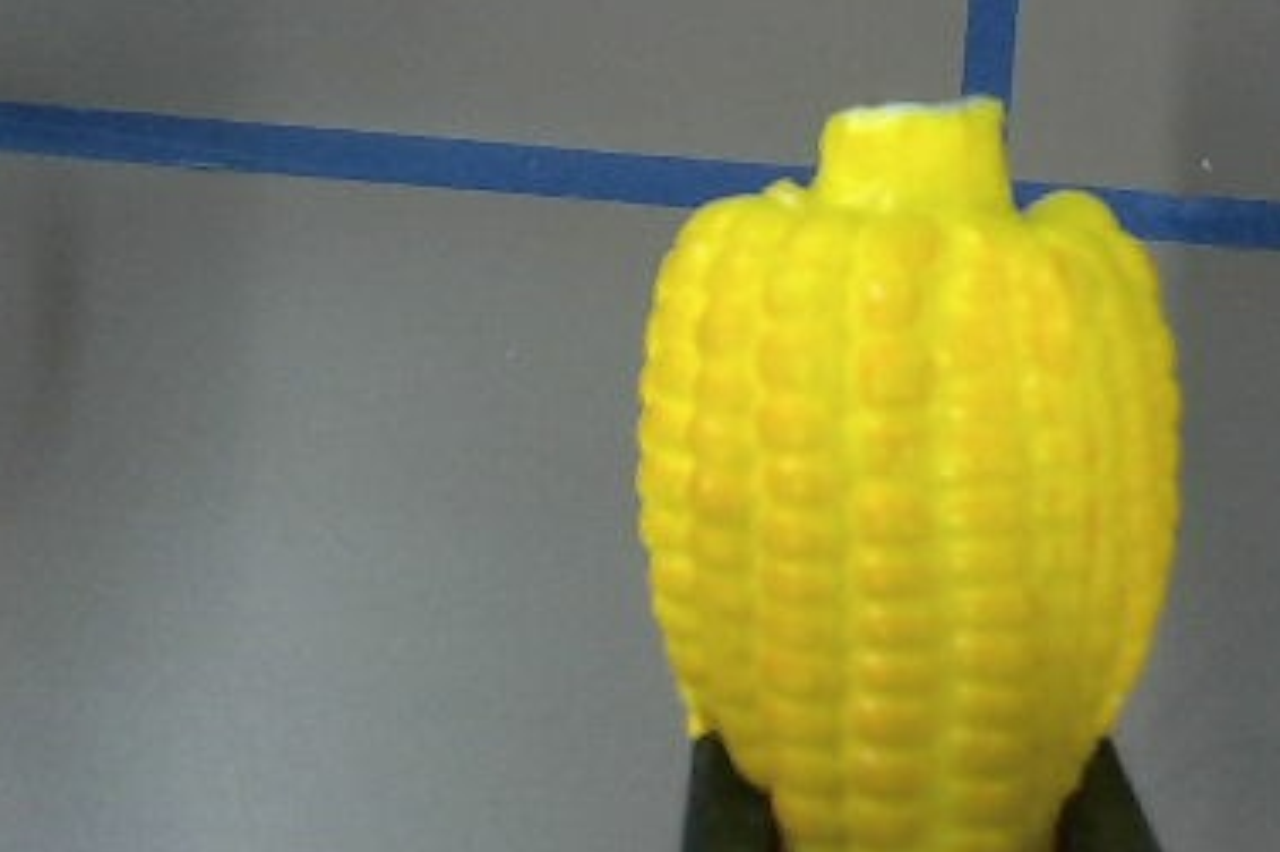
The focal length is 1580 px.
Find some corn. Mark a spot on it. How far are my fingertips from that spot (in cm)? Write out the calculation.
Where the fingertips would meet: pixel (902, 831), depth ≈ 16.0 cm
Corn: pixel (908, 385), depth ≈ 12.5 cm
Ahead = object depth - fingertip depth = 12.5 - 16.0 = -3.5 cm
Right of the fingertips ≈ -0.2 cm
Down from the fingertips ≈ -4.8 cm
Total distance = sqrt(ahead^2 + right^2 + down^2) = sqrt((-3.5)^2 + (-0.2)^2 + (-4.8)^2) = 5.9 cm
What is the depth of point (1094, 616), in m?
0.131
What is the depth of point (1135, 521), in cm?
13.4
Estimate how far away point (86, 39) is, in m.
0.313
